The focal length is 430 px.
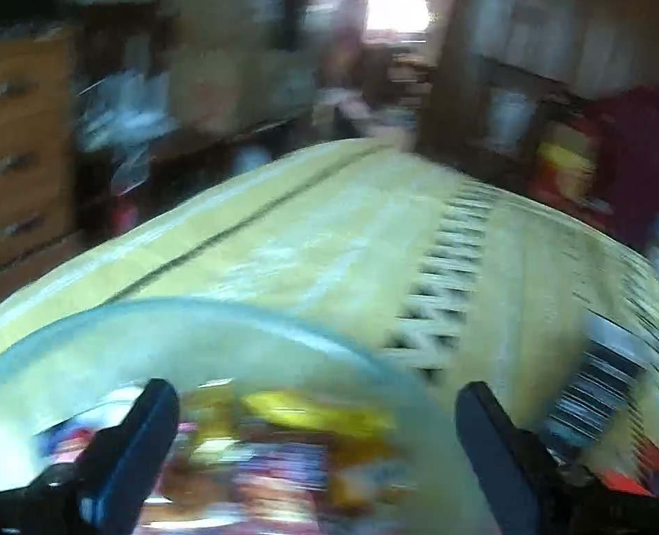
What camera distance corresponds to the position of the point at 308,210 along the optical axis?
0.78 metres

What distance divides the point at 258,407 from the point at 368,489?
0.10 m

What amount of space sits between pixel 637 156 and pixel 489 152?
2.416 feet

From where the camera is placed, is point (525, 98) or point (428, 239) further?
point (525, 98)

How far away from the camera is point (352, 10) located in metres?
2.37

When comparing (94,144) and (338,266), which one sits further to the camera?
(94,144)

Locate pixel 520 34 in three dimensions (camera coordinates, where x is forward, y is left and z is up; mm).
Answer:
(1668, -926, 1121)

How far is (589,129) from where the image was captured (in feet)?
4.61

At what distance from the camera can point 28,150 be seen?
81.7 centimetres

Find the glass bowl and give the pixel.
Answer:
(205, 327)

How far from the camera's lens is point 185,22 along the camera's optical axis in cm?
137.9

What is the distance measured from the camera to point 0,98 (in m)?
0.68

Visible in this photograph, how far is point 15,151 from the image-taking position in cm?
78.0

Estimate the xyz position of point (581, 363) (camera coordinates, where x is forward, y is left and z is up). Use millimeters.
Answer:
(327, -228, -84)

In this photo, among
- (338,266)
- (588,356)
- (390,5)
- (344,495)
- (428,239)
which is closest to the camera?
(344,495)

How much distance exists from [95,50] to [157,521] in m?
1.49

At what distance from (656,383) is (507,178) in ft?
4.72

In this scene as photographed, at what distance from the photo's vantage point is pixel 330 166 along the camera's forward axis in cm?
101.9
